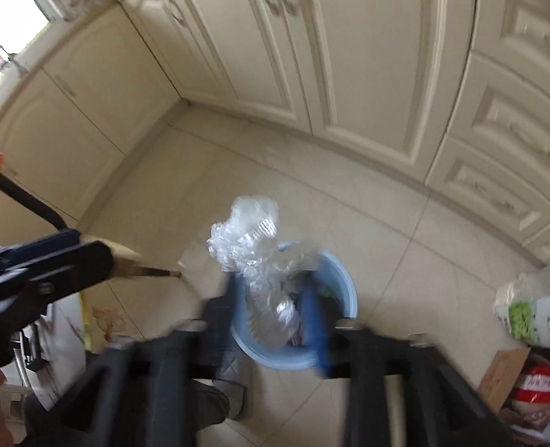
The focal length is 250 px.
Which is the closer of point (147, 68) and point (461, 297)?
point (461, 297)

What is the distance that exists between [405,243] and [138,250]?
1009mm

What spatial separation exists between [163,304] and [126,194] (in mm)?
604

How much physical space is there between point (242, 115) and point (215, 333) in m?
1.088

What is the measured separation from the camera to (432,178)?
610mm

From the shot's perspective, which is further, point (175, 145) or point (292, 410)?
point (175, 145)

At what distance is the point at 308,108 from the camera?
71.3 centimetres

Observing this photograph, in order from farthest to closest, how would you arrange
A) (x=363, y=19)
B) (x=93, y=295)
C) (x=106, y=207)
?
1. (x=106, y=207)
2. (x=93, y=295)
3. (x=363, y=19)

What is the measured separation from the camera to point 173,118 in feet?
3.864

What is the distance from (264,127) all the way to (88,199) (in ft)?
3.112

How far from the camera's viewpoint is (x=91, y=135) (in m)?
0.849

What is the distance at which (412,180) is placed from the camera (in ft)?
2.347

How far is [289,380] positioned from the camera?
0.630m

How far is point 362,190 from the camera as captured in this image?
807mm

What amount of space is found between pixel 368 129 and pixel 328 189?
0.875 ft

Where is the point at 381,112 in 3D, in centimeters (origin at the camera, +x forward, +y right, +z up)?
(54.4, 27.6, 28.1)

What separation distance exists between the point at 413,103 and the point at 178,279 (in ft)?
2.949

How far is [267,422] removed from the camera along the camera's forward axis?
0.583 metres

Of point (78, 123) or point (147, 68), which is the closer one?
point (78, 123)

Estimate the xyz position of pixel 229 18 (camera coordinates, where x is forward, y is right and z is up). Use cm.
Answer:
(50.6, -12.3, 57.6)

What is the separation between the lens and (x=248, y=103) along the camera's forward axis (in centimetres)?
89.0

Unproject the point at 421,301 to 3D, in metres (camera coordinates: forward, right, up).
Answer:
(0.639, 0.455, -0.245)

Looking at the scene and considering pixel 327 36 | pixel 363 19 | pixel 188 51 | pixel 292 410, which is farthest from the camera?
pixel 188 51
